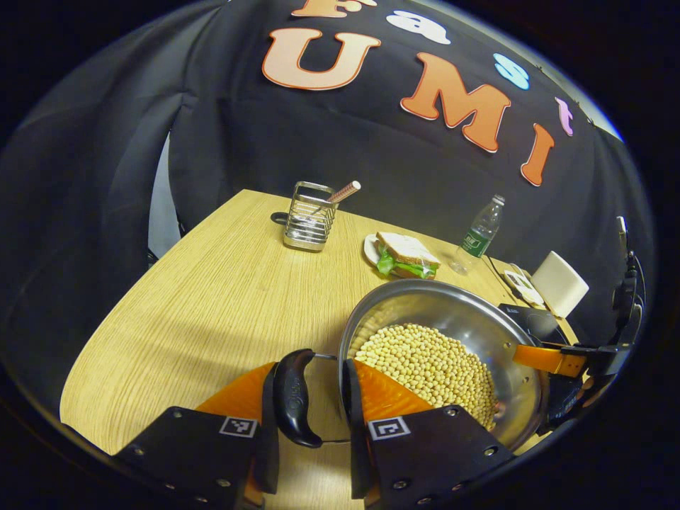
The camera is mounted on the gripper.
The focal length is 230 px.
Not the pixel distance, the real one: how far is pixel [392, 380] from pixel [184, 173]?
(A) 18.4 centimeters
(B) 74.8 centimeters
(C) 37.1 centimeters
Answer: (B) 74.8 centimeters
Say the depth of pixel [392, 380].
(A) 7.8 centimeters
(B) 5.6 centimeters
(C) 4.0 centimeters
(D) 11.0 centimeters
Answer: (D) 11.0 centimeters
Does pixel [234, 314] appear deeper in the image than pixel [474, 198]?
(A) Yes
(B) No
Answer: (B) No
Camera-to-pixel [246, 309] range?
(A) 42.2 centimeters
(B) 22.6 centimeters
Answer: (B) 22.6 centimeters
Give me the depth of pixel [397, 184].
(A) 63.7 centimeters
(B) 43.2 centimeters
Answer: (A) 63.7 centimeters
